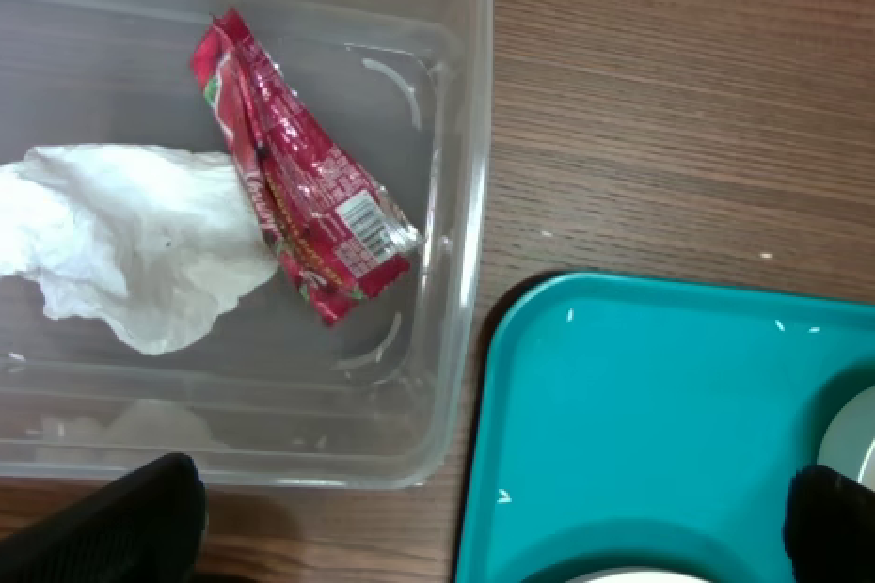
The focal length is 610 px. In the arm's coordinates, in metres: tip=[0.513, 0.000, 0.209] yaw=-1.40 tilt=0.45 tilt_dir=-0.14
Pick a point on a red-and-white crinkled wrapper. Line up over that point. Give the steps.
Red-and-white crinkled wrapper: pixel (341, 236)
Spot straight below the gripper: (445, 365)
Error right in the image ≈ -0.043 m
Error up in the image ≈ 0.046 m
Image right, in the arm's axes = (cos(yaw), sin(yaw)) = (cos(-1.40), sin(-1.40)) = (0.170, -0.985)
Image up, in the arm's axes = (-sin(yaw), cos(yaw)) = (0.985, 0.170)
Move = error right × image right + error up × image up = -0.043 × (0.170, -0.985) + 0.046 × (0.985, 0.170) = (0.038, 0.050) m
Goal = tip + move = (0.513, 0.000) + (0.038, 0.050) = (0.551, 0.050) m
Distance to move = √(0.038² + 0.050²) = 0.063 m
Lined up before the move (within 0.02 m)? 0.063 ≥ 0.02, so no
